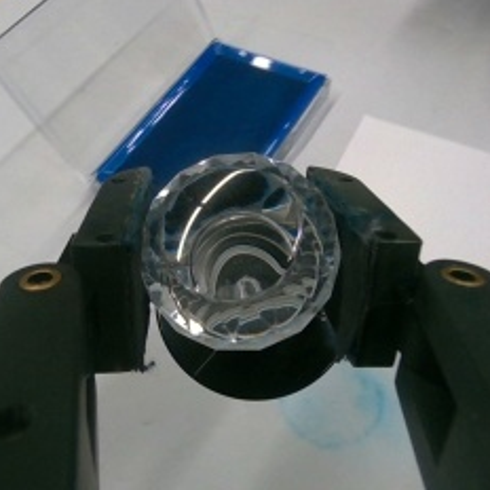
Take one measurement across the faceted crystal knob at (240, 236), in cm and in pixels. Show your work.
Physical span ≈ 4.3 cm
Edges: (240, 155), (240, 349)
Span in pixels = 349 − 155 = 194 px
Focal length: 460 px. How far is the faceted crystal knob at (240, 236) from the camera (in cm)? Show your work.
Depth = focal length × physical span / span in pixels = 460 × 4.3 / 194 = 10.2 cm
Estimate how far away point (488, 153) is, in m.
0.259
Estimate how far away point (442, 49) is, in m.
0.307
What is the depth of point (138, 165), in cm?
26.4
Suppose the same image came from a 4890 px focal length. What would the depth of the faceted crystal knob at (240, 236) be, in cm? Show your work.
Depth = focal length × physical span / span in pixels = 4890 × 4.3 / 194 = 108.4 cm
